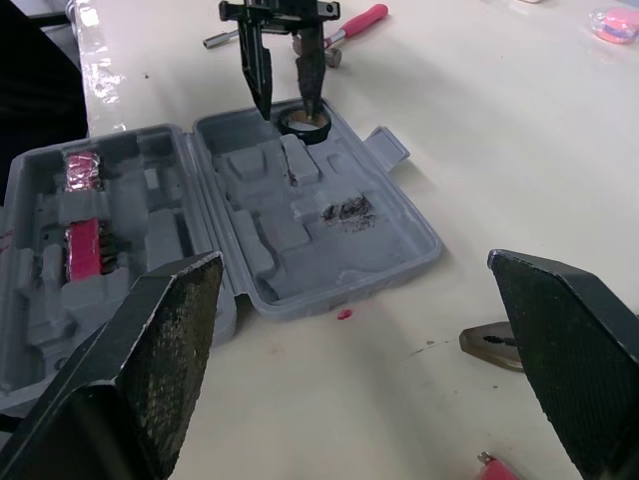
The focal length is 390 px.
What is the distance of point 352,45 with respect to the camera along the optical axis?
467mm

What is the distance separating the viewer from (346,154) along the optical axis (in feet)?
1.023

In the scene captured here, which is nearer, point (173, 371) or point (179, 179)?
point (173, 371)

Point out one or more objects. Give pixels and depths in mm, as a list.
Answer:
- pink-handled hammer [350, 26]: 468 mm

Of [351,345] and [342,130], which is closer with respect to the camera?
[351,345]

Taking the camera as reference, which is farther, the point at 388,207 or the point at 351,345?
the point at 388,207

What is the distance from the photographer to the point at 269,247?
251mm

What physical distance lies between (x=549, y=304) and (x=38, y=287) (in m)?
0.258

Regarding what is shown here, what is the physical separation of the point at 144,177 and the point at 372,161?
6.86 inches

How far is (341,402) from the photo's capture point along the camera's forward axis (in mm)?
199

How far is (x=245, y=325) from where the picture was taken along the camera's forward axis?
0.736 feet

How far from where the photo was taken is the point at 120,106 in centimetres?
38.6

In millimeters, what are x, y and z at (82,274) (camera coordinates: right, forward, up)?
(-140, 229, -22)

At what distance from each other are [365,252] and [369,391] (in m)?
0.085

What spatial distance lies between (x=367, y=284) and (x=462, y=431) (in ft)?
0.285

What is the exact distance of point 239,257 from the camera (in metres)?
0.236

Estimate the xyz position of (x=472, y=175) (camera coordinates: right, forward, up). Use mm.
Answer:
(122, 316, 49)

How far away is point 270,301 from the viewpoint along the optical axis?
0.222m
